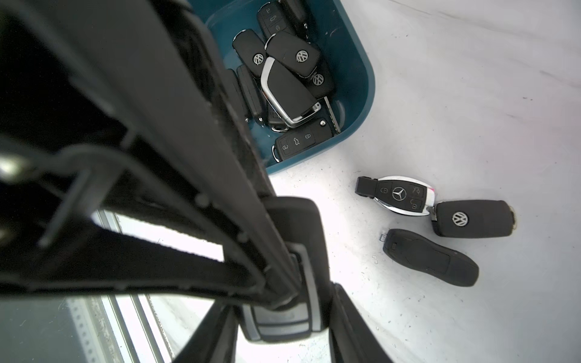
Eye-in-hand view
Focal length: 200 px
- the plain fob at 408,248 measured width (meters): 0.03
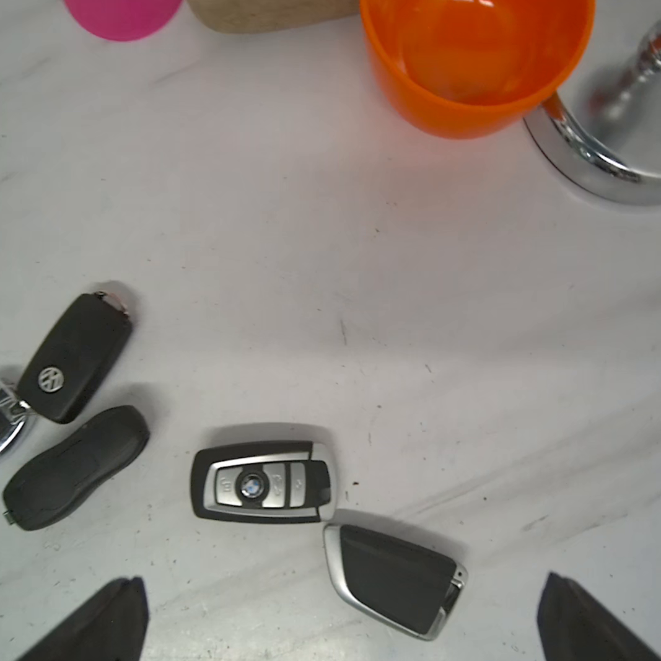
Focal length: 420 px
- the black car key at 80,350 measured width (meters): 0.04
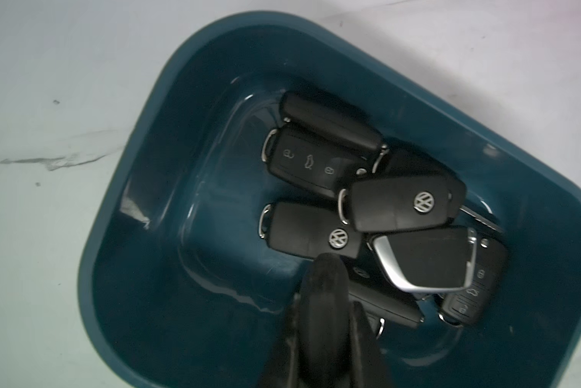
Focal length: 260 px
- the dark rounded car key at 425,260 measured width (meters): 0.04
